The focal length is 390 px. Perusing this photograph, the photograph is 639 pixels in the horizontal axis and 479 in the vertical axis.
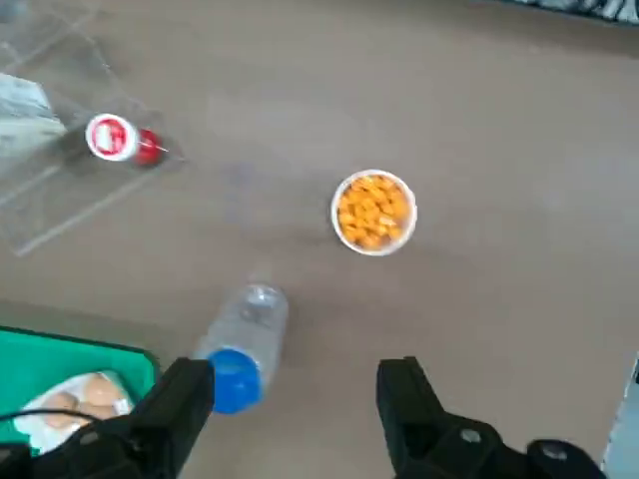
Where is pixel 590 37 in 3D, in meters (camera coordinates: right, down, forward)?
(0.395, -0.304, 0.564)

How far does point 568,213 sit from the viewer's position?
1.983 ft

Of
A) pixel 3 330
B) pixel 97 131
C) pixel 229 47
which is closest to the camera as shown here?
pixel 97 131

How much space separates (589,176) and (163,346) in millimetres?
729

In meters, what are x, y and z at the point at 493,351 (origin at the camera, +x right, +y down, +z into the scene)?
(0.284, 0.180, 0.638)

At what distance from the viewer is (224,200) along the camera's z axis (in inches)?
23.25

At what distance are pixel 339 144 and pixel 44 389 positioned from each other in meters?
0.623

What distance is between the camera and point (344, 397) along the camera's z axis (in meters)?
0.646

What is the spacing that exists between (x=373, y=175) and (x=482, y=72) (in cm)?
23.6

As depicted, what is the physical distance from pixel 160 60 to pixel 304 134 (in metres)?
0.233

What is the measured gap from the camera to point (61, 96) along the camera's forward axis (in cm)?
56.2

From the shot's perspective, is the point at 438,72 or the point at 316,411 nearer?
the point at 438,72

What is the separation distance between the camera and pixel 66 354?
0.619 meters

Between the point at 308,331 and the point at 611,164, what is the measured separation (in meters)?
0.543

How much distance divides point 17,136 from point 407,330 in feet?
1.914

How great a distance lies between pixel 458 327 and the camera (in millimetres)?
630

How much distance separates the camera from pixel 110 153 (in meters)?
0.466

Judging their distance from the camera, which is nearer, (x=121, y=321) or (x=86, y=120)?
(x=86, y=120)

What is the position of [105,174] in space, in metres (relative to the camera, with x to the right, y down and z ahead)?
(-0.329, -0.105, 0.580)

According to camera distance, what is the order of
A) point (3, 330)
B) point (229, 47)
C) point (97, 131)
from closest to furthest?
point (97, 131)
point (229, 47)
point (3, 330)

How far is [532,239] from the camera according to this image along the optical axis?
61.0 cm

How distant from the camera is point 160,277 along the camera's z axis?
0.607 m

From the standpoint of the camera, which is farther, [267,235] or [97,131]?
[267,235]
